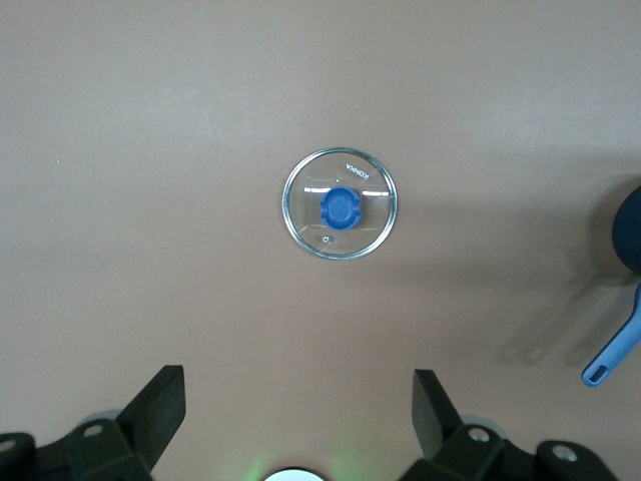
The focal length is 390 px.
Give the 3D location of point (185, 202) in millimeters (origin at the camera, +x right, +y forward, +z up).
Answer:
(-215, 603, 65)

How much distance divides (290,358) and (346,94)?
0.430 m

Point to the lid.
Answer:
[341,203]

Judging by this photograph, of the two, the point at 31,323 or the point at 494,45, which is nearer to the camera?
the point at 494,45

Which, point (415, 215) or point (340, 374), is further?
point (340, 374)

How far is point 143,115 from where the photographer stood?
22.68 inches

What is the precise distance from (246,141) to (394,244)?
0.274m

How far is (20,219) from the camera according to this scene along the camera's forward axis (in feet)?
2.017

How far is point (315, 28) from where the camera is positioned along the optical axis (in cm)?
54.5

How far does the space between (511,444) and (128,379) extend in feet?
2.333

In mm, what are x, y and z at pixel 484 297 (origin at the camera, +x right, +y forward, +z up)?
(259, 625, -84)

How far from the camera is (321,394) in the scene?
670 millimetres

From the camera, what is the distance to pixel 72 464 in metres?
0.093

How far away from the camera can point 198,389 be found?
67.4cm

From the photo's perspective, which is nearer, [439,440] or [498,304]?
[439,440]

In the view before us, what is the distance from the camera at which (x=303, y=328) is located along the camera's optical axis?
644 mm

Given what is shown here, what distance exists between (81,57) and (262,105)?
27.2 cm

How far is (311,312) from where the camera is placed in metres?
0.638
